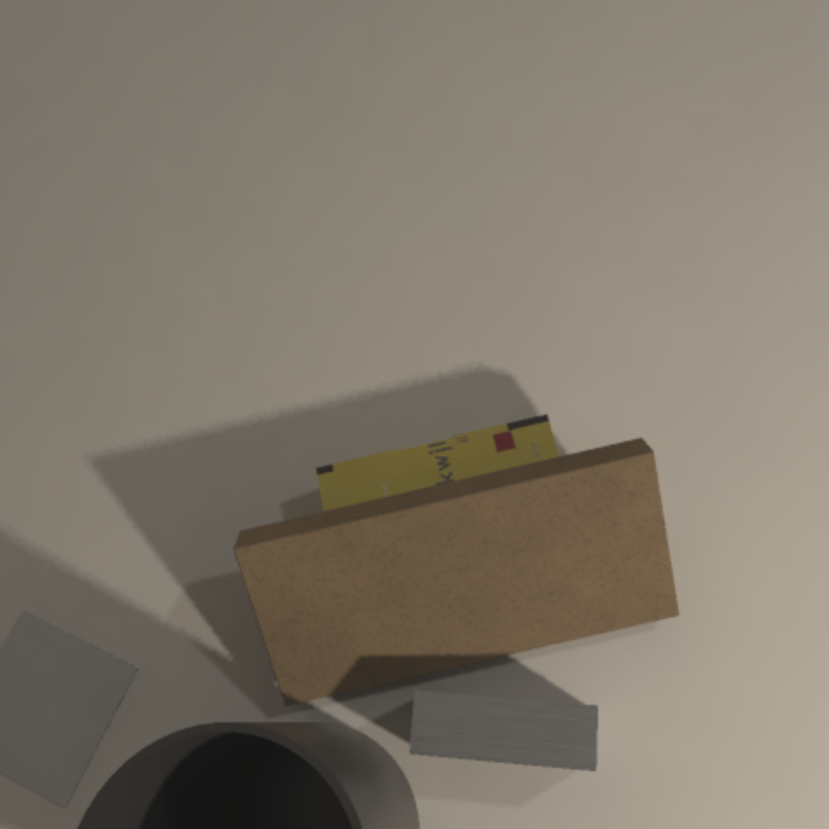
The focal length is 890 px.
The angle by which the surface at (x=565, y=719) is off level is 0 degrees.
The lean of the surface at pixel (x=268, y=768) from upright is 90 degrees.
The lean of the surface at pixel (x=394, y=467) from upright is 90 degrees.
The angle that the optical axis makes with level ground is 70 degrees.
